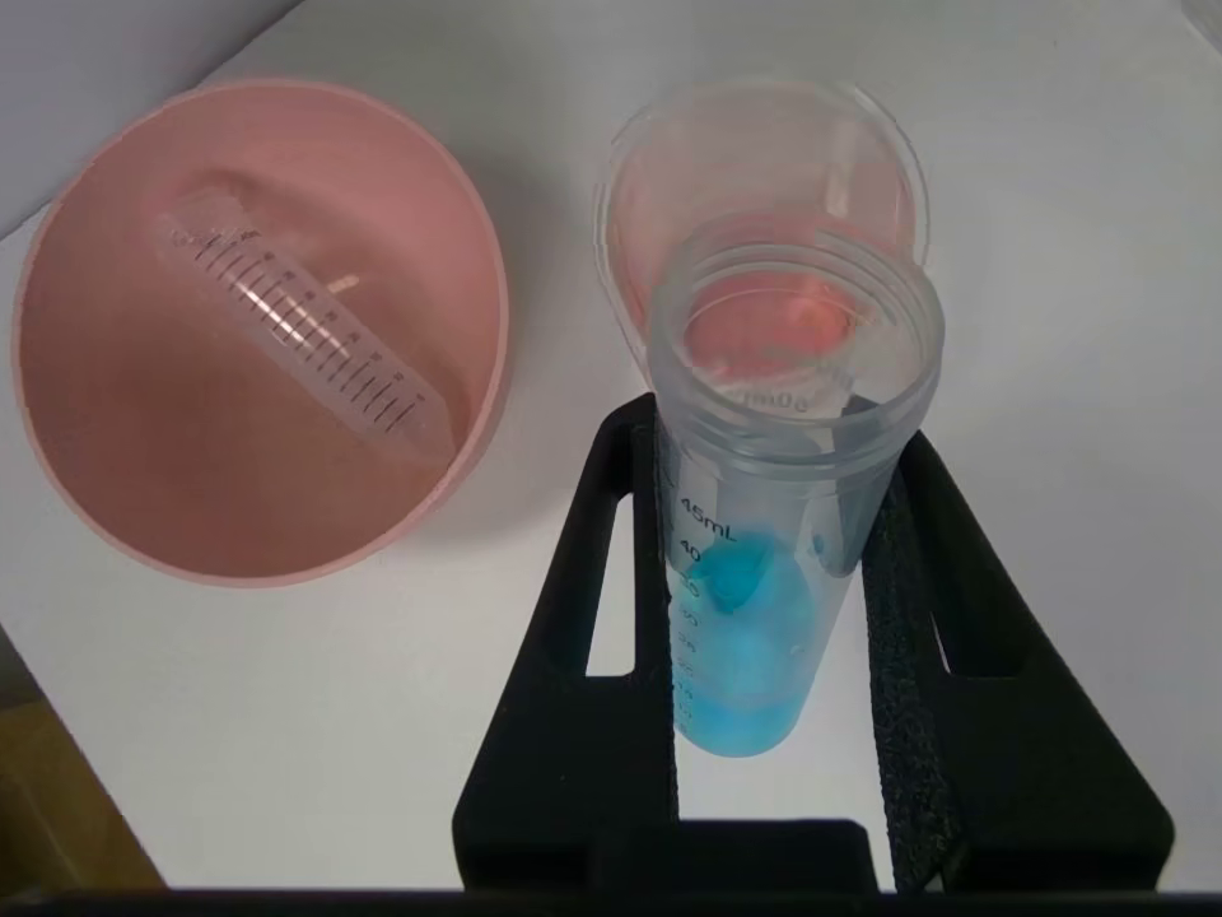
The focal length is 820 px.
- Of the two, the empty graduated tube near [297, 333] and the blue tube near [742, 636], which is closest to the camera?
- The blue tube
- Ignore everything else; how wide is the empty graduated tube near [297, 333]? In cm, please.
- 2.7 cm
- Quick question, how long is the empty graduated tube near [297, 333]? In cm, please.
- 10.9 cm
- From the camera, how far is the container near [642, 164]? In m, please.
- 0.208 m
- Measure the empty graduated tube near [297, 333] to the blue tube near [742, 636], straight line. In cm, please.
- 19.8 cm
